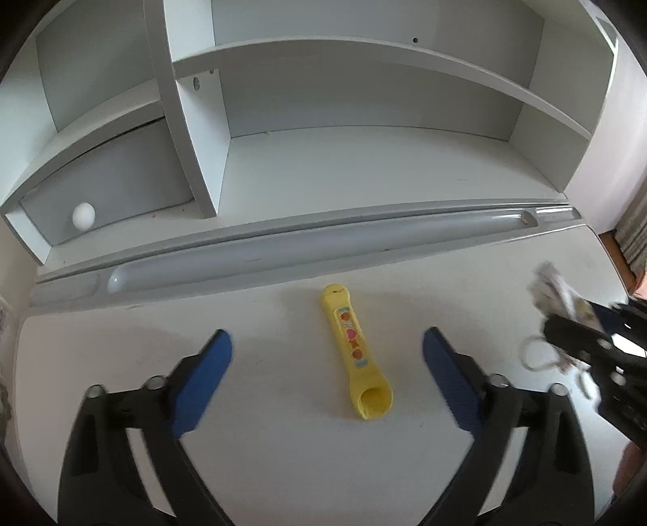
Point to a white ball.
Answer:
[83,215]

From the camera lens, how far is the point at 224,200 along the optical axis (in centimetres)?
19.8

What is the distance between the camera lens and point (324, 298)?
0.140 meters

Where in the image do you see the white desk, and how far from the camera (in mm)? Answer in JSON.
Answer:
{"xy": [283, 465], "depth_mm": 92}

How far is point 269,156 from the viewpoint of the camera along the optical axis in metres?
0.240

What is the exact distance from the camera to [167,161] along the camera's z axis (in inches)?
5.90

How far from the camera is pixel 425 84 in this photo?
25.0 cm

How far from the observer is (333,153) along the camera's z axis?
0.807 ft

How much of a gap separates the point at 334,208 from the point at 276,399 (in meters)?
0.143

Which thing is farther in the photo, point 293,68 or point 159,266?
point 293,68

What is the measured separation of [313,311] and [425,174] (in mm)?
187

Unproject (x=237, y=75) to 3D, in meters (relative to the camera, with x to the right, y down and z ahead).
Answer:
(-0.097, -0.208, 0.206)

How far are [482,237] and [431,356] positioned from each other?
0.141 metres

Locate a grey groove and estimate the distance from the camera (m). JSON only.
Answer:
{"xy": [283, 251], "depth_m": 0.170}

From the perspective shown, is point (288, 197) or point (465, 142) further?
point (465, 142)

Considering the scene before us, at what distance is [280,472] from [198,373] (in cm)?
6.9

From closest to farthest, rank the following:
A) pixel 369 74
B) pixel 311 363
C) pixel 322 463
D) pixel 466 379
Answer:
1. pixel 466 379
2. pixel 322 463
3. pixel 311 363
4. pixel 369 74

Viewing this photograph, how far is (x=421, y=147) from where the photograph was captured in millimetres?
270

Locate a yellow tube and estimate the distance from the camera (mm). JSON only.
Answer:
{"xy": [356, 355], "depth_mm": 119}

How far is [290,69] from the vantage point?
0.217m

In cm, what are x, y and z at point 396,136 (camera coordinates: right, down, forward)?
(9.1, -16.2, 28.2)
